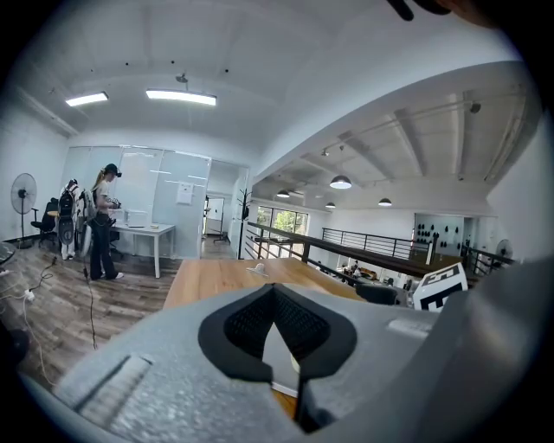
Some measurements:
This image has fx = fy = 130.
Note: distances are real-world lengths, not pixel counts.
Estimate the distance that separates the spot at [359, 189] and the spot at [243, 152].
about 5.94 meters

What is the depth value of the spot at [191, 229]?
about 2.72 meters

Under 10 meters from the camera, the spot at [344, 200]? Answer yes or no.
yes

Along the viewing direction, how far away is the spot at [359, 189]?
about 6.01 meters

